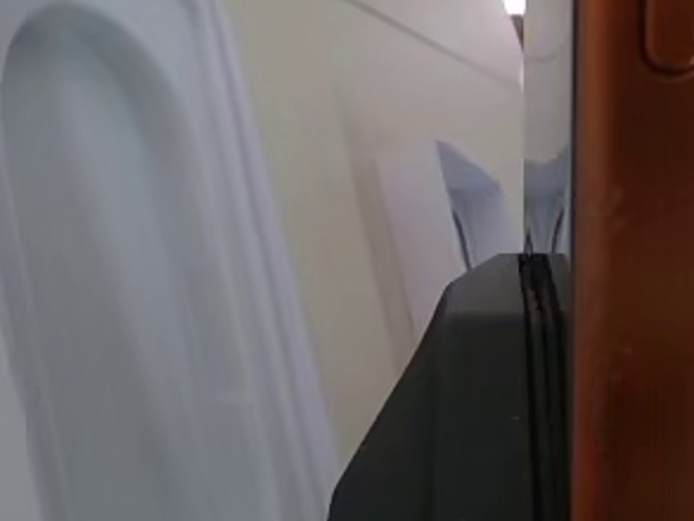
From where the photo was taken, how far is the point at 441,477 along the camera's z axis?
0.214 ft

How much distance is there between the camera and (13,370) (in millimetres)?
165

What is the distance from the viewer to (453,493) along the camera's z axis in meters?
0.064

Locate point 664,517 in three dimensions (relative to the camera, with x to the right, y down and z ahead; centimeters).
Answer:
(1.9, 1.6, 5.6)

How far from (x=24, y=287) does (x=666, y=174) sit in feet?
0.465

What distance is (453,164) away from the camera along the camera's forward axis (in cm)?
39.9

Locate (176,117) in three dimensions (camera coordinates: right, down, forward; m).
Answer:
(-0.041, -0.036, 0.238)

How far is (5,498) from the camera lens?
157mm

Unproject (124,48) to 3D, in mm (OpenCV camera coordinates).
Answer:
(-51, -50, 226)

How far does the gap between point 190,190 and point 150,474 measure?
72 millimetres

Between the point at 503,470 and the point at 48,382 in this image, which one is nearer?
the point at 503,470

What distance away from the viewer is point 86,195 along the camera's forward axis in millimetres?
199

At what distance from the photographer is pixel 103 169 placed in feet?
0.681

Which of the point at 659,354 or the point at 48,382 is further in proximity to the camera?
the point at 48,382

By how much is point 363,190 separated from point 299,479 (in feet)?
0.438

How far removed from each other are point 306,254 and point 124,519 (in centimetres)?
11.5

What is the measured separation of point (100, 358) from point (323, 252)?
0.115 meters

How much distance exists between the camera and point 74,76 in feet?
0.676

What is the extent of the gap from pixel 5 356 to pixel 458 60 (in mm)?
433

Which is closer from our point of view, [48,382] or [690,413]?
[690,413]

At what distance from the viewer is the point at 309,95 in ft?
1.066
